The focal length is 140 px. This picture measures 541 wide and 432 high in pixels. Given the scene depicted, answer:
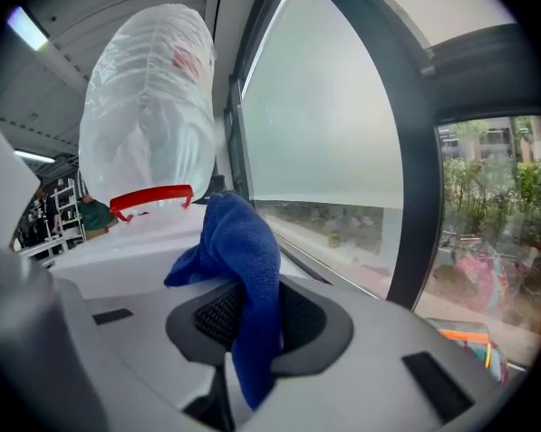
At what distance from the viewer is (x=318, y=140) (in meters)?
0.565

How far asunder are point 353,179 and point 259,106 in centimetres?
111.7

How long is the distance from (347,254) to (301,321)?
89.2 cm

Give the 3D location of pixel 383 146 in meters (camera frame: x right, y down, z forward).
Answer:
(0.338, -0.202, 0.312)

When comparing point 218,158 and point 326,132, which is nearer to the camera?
point 326,132

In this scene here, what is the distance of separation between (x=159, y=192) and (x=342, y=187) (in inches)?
22.51

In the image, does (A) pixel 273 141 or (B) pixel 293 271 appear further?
(A) pixel 273 141

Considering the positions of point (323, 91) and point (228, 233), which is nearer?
point (228, 233)

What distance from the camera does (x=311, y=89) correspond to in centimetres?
48.3

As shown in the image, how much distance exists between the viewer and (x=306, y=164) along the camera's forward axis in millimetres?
688

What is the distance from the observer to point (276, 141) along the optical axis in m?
0.926

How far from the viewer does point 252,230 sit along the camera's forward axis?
10.2 cm

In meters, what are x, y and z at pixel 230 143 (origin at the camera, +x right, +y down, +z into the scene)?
(-0.769, -1.404, 2.391)

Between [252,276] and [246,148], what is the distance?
180.0cm

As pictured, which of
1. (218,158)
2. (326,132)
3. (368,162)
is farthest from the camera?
(218,158)

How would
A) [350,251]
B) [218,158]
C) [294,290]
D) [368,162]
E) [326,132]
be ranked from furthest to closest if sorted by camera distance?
[218,158], [350,251], [326,132], [368,162], [294,290]

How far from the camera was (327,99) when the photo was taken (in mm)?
432

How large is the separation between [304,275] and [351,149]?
64.5cm

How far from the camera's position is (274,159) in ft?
3.375

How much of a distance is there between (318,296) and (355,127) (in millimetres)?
535

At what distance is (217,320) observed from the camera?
2.85 inches

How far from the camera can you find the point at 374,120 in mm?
305

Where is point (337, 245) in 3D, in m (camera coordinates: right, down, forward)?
(0.492, 0.222, 0.946)
